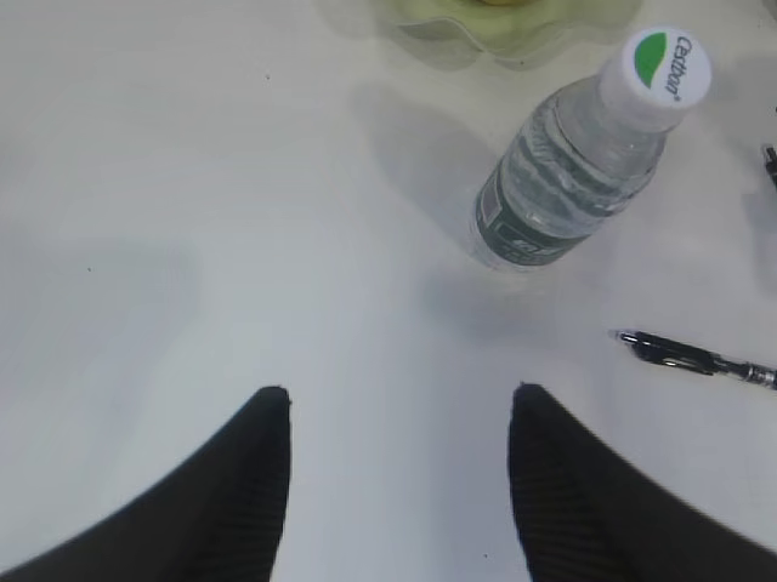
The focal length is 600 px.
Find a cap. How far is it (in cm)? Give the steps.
Position in the image: (657, 79)
Opposite edges: (623, 46), (688, 110)
Apparent span = √((688 − 623)² + (110 − 46)²) = 91 px
Physical span ≈ 2.9 cm
Depth = focal length × physical span / apparent span = 600 × 2.9 / 91 = 19.1 cm
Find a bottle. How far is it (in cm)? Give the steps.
Position in the image: (586, 150)
Opposite edges: (542, 105), (636, 194)
Apparent span = √((636 − 542)² + (194 − 105)²) = 129 px
Physical span ≈ 5.3 cm
Depth = focal length × physical span / apparent span = 600 × 5.3 / 129 = 24.7 cm
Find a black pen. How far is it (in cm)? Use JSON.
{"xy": [657, 351], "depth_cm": 34.8}
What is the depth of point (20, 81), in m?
0.352
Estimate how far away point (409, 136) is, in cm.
37.1
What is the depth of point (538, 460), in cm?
9.9
